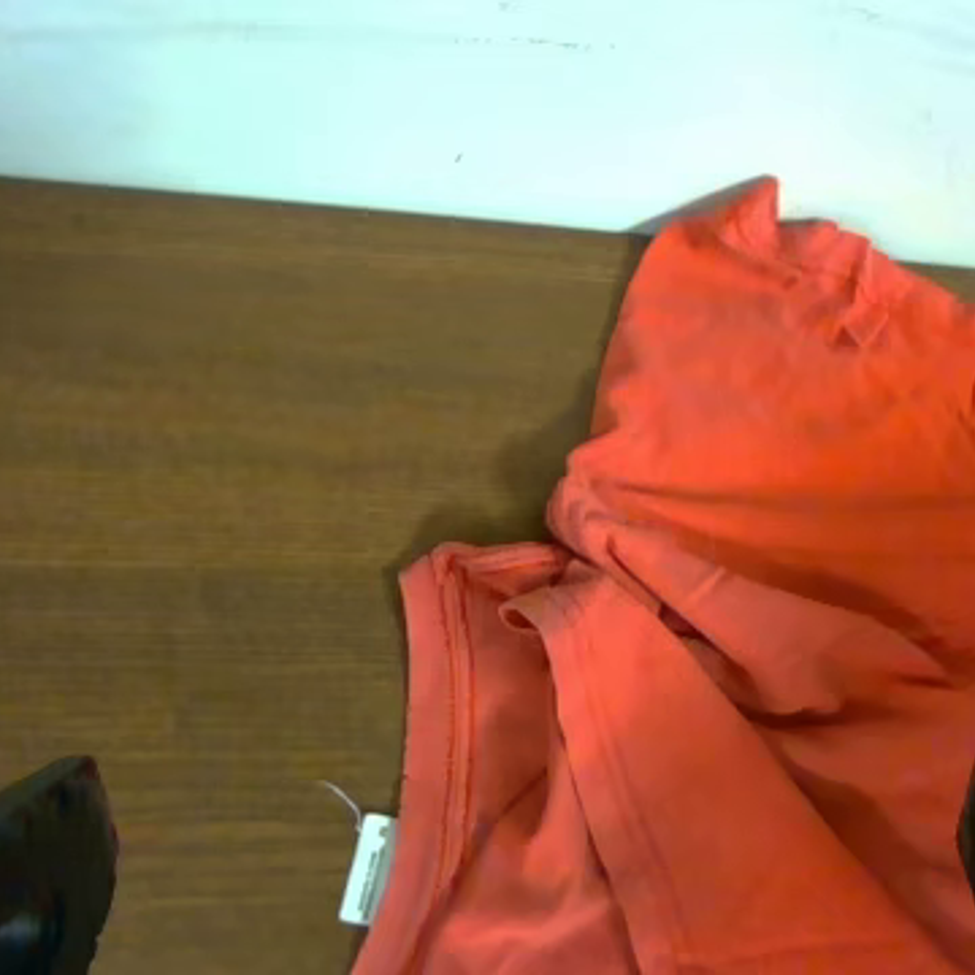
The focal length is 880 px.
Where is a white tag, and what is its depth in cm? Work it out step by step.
Position in the image: (364, 868)
Opposite edges: (359, 804), (372, 920)
Apparent size = sqrt((372 - 359)^2 + (920 - 804)^2) = 117 px
Real size: about 3.4 cm
Depth = focal length * real size / apparent size = 880 * 3.4 / 117 = 25.6 cm
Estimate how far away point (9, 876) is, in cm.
7.7
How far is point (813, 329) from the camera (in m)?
0.36
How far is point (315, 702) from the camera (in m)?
0.29
